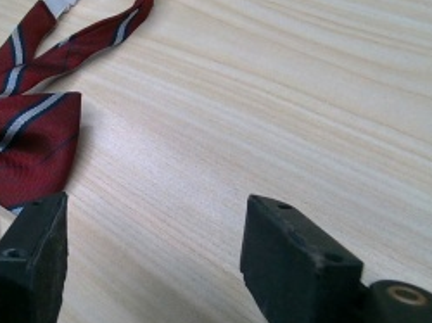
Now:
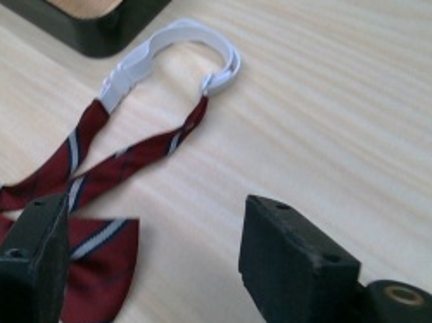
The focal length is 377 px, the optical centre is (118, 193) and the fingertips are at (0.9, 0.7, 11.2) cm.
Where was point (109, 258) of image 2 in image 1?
[48, 128]
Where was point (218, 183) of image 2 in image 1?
[168, 64]
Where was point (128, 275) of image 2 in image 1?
[71, 146]
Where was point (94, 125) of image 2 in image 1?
[38, 26]
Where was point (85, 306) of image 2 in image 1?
[22, 185]
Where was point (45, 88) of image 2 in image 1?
out of view
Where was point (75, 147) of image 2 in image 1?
[17, 45]
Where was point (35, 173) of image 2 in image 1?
out of view
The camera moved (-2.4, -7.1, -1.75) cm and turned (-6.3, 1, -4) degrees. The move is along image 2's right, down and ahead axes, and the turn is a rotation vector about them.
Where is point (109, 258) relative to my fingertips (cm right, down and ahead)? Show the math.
Same point in image 1: (48, 128)
Lens distortion: small
Corrected for the turn = (48, 128) rotated by (6.3, -1, 4) degrees = (46, 79)
Parallax in y = 79 - 258 = -179 px
Pixels from centre = 79 - 193 = -114 px
Depth = (focal length * move down - pixels from centre * move ahead) / parallax = (377 * (-7.1) - (-114) * (-1.75)) / (-179) = (-2676.7 - 199.5) / (-179) = -2876.2 / (-179) = 16.1 cm
Right of the camera = (x - centre x) * depth / focal length = (109 - 118) * 16.1 / 377 = -0.4 cm
Down from the camera = (y - centre y) * depth / focal length = (258 - 193) * 16.1 / 377 = 2.8 cm
Offset = (right, down, depth) - fingertips = (-0.4, 2.8, 16.1) - (0.9, 0.7, 11.2) = (-1.3, 2.1, 4.9) cm
Between the fingers? no
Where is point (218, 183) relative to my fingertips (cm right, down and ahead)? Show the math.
Same point in image 1: (168, 64)
Lens distortion: small
Corrected for the turn = (168, 64) rotated by (6.3, -1, 4) degrees = (174, 20)
Parallax in y = 20 - 183 = -163 px
Pixels from centre = 20 - 193 = -173 px
Depth = (focal length * move down - pixels from centre * move ahead) / parallax = (377 * (-7.1) - (-173) * (-1.75)) / (-163) = (-2676.7 - 302.75) / (-163) = -2979.45 / (-163) = 18.3 cm
Right of the camera = (x - centre x) * depth / focal length = (218 - 118) * 18.3 / 377 = 4.9 cm
Down from the camera = (y - centre y) * depth / focal length = (183 - 193) * 18.3 / 377 = -0.5 cm
Offset = (right, down, depth) - fingertips = (4.9, -0.5, 18.3) - (0.9, 0.7, 11.2) = (4.0, -1.2, 7.1) cm
Between the fingers? no
